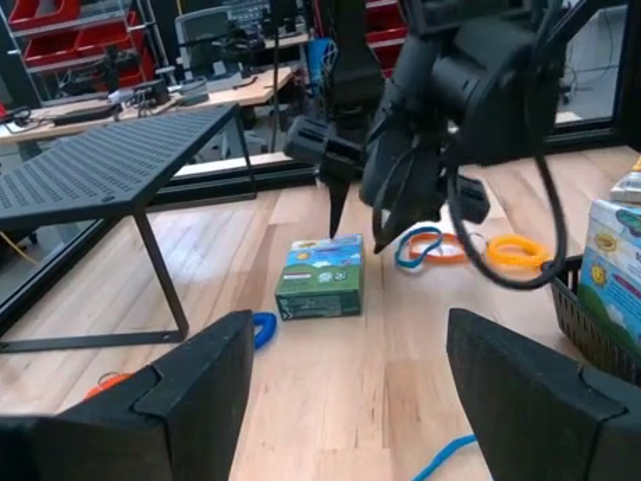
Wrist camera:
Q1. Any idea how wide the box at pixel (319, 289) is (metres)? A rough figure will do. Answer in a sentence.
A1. The box at pixel (319, 289) is roughly 0.07 m across.

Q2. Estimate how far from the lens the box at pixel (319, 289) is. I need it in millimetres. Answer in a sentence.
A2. From where the picture was taken, the box at pixel (319, 289) is about 379 mm away.

